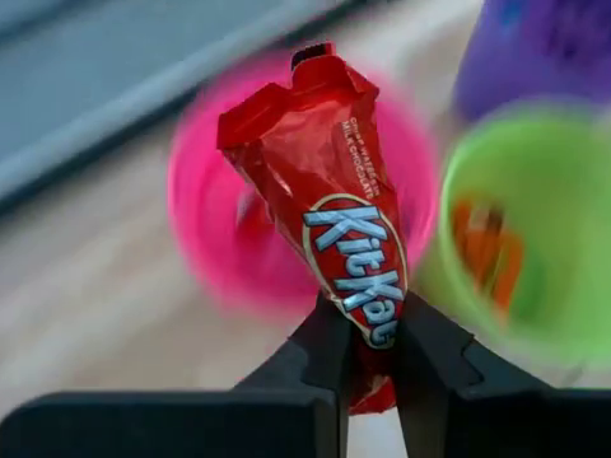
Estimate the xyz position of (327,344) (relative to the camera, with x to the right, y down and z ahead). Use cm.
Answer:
(0.4, 2.0, 7.3)

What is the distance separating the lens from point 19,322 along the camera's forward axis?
31.0 centimetres

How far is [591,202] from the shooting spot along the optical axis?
10.88 inches

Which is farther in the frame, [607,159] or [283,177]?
[607,159]

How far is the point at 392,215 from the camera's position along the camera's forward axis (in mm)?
87

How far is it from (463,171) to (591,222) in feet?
0.363

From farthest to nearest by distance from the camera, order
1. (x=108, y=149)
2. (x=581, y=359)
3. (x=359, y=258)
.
(x=108, y=149)
(x=581, y=359)
(x=359, y=258)

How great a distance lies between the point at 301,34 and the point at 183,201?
226mm

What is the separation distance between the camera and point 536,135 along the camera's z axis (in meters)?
0.255

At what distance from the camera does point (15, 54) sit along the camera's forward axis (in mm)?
381

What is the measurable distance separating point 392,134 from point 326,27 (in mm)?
182

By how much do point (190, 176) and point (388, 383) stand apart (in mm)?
177

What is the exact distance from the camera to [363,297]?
0.085 m

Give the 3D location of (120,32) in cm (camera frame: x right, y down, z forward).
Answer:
(-16.8, -17.9, 38.5)

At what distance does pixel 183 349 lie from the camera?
0.307 meters

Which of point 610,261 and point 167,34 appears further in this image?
point 167,34

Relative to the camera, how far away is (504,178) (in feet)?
0.986

